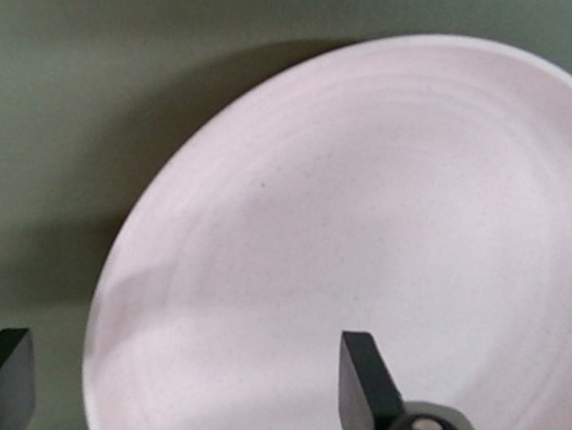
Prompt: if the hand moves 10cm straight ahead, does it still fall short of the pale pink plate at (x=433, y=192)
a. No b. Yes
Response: a

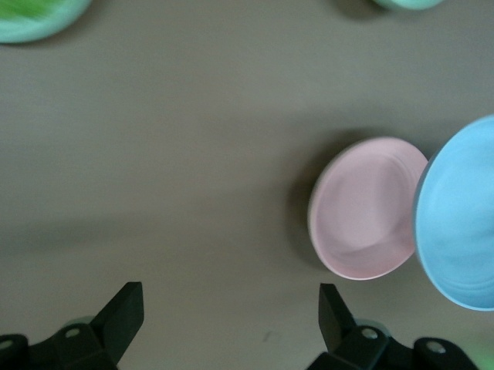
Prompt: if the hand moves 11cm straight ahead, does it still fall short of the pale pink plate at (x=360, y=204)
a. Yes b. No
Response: a

